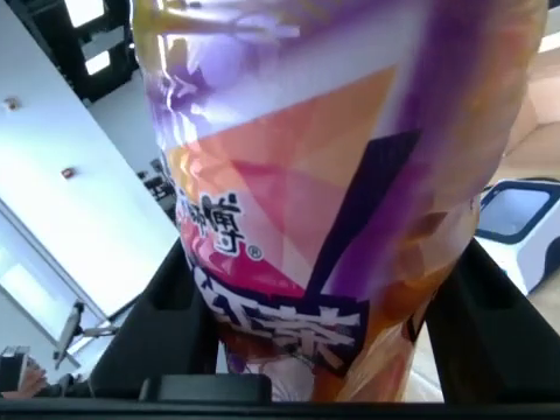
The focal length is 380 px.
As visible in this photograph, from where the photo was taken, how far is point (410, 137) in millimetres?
54

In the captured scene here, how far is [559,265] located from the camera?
0.366m

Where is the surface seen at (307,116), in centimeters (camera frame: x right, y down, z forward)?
(0.4, -1.3, 5.3)

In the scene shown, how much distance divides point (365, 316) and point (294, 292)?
1.5 centimetres

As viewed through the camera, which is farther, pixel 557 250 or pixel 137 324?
pixel 557 250

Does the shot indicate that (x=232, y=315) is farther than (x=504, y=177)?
No

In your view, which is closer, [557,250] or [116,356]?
[116,356]

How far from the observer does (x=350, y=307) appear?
70 millimetres

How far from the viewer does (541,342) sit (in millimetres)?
70

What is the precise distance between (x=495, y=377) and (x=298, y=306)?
36mm

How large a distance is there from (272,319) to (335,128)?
0.129 feet

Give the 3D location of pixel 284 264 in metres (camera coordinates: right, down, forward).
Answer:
(0.001, 0.009, 0.066)

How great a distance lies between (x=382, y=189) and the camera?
58 millimetres

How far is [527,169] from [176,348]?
0.606 m

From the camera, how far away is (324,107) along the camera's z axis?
0.169 ft

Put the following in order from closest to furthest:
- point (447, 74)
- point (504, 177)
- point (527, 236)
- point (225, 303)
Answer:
1. point (447, 74)
2. point (225, 303)
3. point (527, 236)
4. point (504, 177)

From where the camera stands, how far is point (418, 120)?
53mm

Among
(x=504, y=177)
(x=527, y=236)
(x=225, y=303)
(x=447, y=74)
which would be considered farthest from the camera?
(x=504, y=177)

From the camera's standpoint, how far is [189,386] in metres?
0.060

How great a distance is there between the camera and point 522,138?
615mm

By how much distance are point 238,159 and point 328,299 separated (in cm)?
3.0

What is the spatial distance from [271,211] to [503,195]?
437 millimetres

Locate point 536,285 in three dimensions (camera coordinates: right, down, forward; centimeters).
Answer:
(24.7, 7.3, 35.9)
